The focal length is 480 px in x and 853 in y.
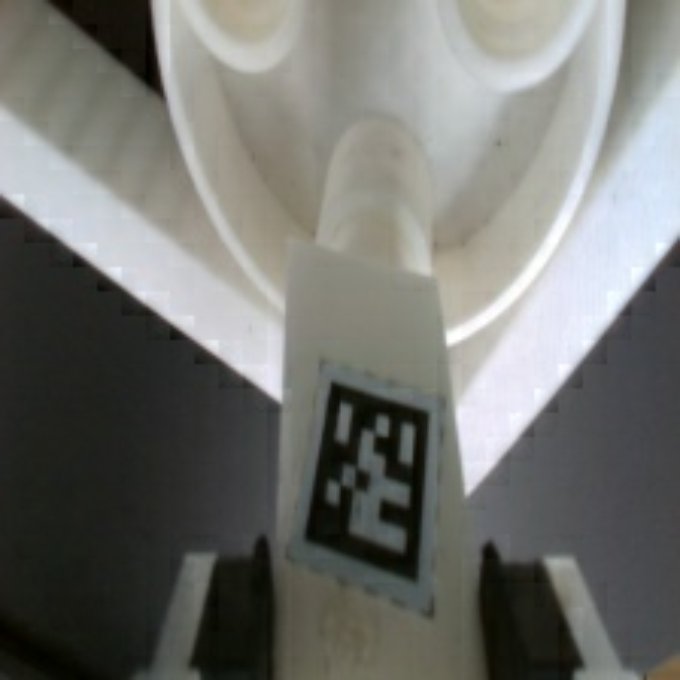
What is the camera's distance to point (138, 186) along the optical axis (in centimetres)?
13.4

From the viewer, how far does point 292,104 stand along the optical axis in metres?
0.136

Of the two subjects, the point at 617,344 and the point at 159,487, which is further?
the point at 159,487

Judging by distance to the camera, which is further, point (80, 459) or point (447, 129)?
point (80, 459)

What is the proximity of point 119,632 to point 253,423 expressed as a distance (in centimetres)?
20.3

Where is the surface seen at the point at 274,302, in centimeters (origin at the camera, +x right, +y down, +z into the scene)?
(-2.1, -0.5, 14.1)

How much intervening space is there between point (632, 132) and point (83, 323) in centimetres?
20.3

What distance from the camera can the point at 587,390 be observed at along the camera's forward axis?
0.179 meters

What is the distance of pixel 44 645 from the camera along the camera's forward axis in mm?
384

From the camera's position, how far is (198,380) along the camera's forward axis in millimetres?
212

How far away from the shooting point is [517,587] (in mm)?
72

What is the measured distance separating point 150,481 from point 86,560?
0.088m

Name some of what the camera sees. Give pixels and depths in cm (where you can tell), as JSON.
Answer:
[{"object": "seat", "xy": [305, 122], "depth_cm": 13.8}, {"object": "leg", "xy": [371, 365]}]

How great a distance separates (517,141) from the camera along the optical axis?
0.130m

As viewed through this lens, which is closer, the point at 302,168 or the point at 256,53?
the point at 256,53

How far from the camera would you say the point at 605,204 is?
111mm

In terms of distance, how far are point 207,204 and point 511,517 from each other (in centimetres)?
15.9

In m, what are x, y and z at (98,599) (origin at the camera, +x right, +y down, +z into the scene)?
(-0.168, 0.102, 0.329)
